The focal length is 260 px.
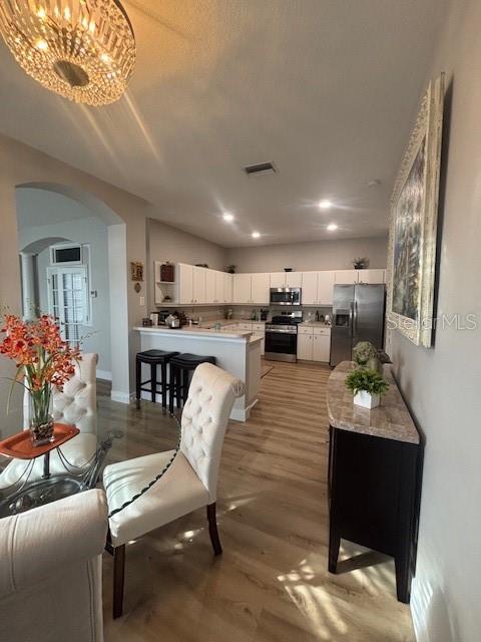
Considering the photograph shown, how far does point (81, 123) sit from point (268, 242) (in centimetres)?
485

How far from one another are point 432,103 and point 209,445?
1900mm

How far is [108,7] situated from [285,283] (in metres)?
5.49

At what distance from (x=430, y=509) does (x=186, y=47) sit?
2.59 m

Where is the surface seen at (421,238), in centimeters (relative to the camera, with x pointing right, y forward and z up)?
(84, 122, 38)

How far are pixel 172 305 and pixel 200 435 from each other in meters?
3.53

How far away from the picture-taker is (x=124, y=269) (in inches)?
138

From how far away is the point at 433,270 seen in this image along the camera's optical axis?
3.71ft

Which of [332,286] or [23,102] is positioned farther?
[332,286]

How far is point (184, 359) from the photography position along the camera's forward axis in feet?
10.7

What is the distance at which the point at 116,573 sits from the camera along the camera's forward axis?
121cm

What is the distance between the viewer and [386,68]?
62.6 inches

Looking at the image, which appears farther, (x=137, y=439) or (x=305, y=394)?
(x=305, y=394)

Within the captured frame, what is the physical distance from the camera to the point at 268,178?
3.04 m

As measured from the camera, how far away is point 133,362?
3.67 meters

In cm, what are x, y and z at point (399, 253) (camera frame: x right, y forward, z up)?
(115, 191, 49)

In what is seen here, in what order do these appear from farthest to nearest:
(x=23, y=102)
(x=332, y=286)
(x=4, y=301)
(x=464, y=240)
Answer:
(x=332, y=286)
(x=4, y=301)
(x=23, y=102)
(x=464, y=240)

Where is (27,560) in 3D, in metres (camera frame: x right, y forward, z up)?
(-0.40, 0.49, -0.44)

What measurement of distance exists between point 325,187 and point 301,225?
5.51ft

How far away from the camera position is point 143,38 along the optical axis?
142cm

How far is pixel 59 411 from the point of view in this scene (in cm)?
190

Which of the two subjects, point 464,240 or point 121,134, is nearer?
point 464,240

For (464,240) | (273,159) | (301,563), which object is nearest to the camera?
(464,240)
